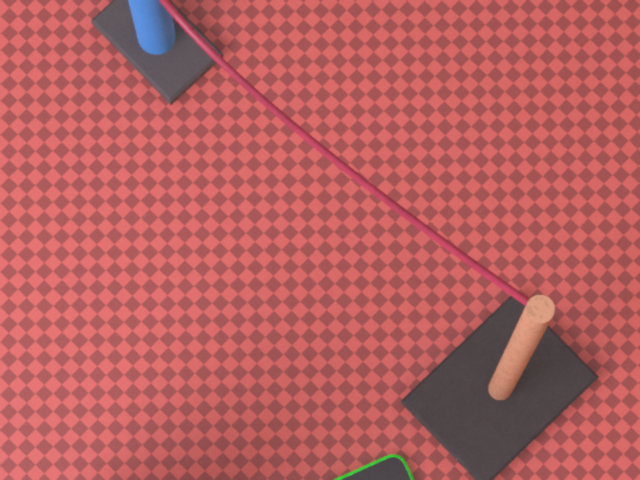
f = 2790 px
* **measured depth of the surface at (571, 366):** 7 feet
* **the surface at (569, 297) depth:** 7 feet
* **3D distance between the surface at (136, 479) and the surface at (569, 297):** 1 foot
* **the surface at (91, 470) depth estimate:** 7 feet
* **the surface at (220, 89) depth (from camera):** 7 feet
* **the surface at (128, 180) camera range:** 7 feet
